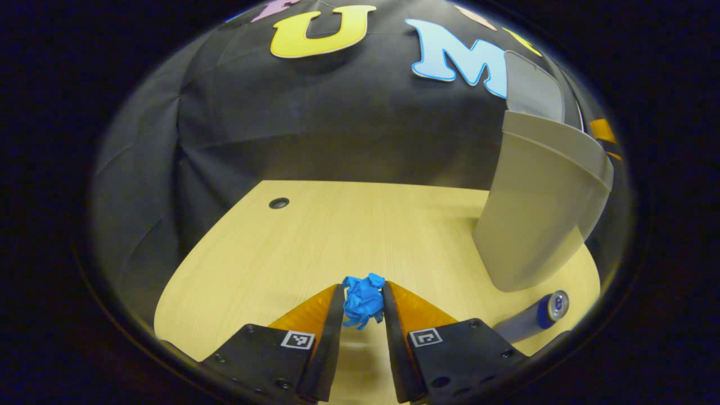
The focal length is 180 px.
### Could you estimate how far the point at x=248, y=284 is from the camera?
The point at x=248, y=284 sits about 22.7 cm away.

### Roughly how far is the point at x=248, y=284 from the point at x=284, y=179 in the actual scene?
Roughly 36.4 cm in a straight line.

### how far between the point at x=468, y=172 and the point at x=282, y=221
Estimated: 51.9 cm.

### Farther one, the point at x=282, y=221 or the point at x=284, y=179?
That would be the point at x=284, y=179.

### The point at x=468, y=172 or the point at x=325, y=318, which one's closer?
The point at x=325, y=318, I think.

